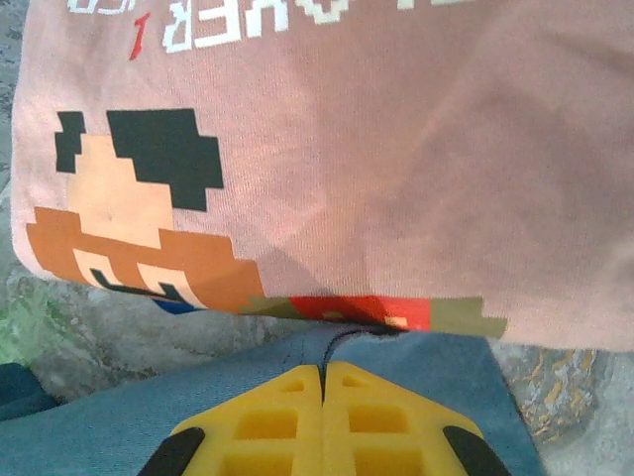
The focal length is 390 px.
Looking at the pink shirt at pixel (396, 149) and the spot at pixel (588, 421), the one further back is the spot at pixel (588, 421).
Looking at the spot at pixel (262, 15) and the spot at pixel (71, 85), the one further back is the spot at pixel (71, 85).
Looking at the spot at pixel (444, 214) and the spot at pixel (510, 380), the one further back is the spot at pixel (510, 380).
As the crow flies, the spot at pixel (399, 103) to the pink shirt at pixel (396, 149) is 0.010 meters.
The scene depth at the spot at pixel (399, 103) is 0.087 meters.
The depth of the spot at pixel (402, 177) is 0.094 meters.
Taking depth into account, the spot at pixel (262, 15) and the spot at pixel (510, 380) are 0.202 meters apart.
